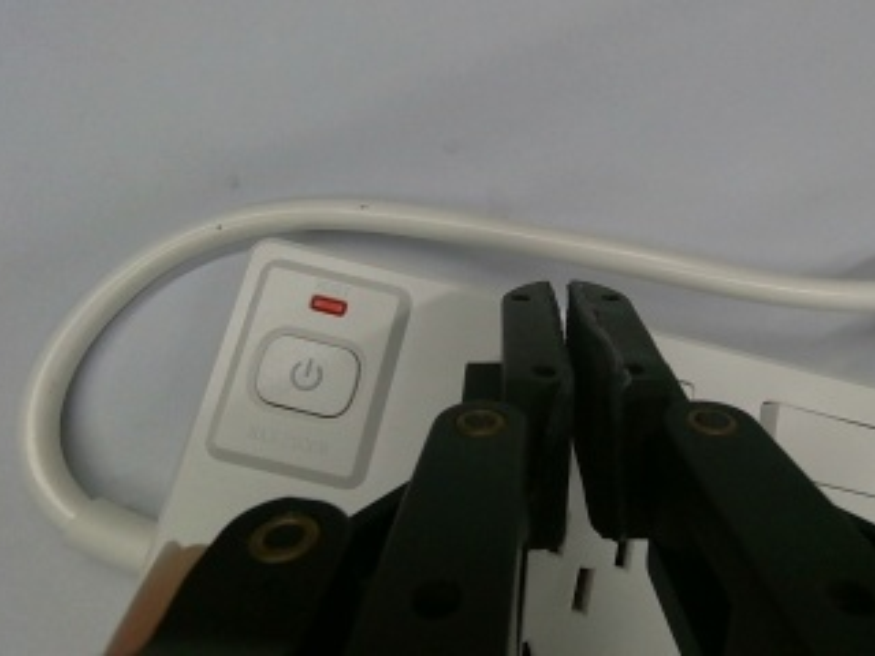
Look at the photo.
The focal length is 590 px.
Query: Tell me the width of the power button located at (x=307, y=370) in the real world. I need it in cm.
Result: 1.8 cm
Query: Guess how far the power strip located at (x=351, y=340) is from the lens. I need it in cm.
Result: 11.2 cm
